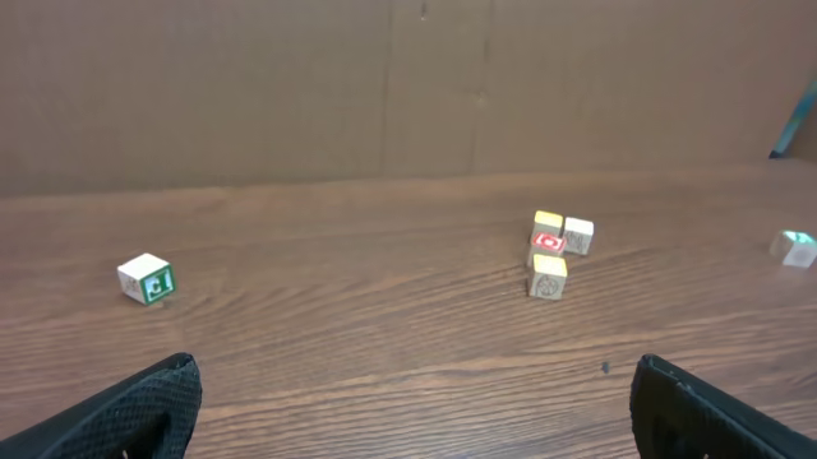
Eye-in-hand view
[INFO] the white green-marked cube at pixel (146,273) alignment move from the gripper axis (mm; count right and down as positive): (-221, 112)
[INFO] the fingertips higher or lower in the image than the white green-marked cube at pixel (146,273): lower
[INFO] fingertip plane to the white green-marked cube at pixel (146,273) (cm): 22
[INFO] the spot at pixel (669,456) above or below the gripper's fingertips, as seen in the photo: below
